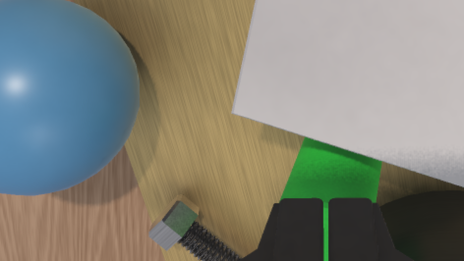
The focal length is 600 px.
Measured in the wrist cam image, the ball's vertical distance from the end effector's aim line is twelve millimetres up.
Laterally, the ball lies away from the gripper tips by eighty-five millimetres to the left.
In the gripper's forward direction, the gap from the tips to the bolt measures ninety-five millimetres.
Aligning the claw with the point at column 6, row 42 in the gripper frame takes ninety-three millimetres to the left and twenty-six millimetres up.
